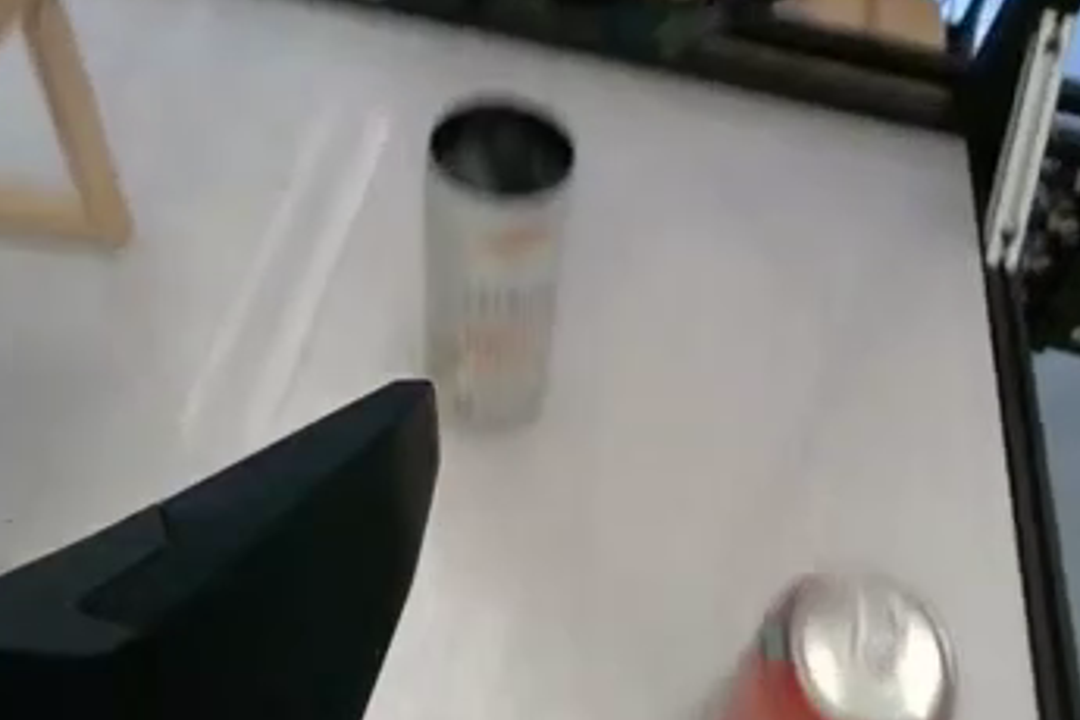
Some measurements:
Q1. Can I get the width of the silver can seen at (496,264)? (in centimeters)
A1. 5.2 cm.

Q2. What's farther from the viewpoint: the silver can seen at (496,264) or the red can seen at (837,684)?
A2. The silver can.

